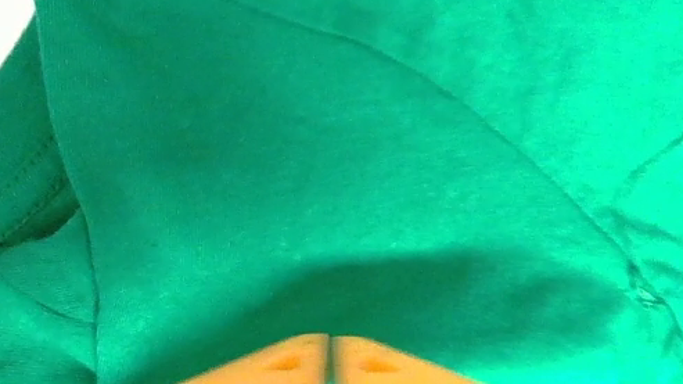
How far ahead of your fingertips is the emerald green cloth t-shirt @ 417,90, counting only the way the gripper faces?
8cm
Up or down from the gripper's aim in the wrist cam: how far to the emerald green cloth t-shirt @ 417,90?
2cm up
